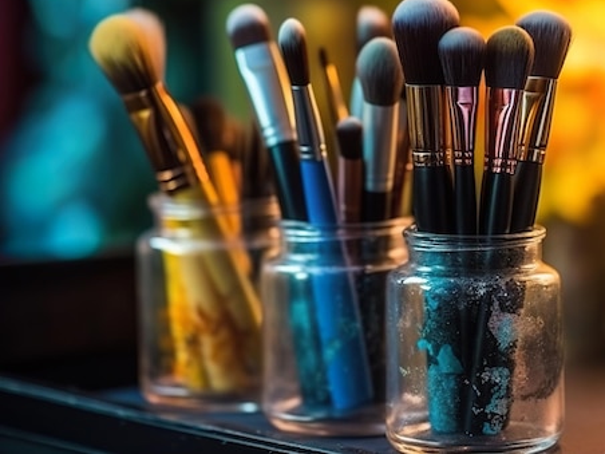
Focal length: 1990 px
The glass jar rim located at (471, 240) — depth?

79.2 centimeters

How long is the blue brush handle located at (335, 303)?

10.6 centimeters

Give an estimate of the overall length of the clear glass jar located at (328, 326).

8.9 centimeters

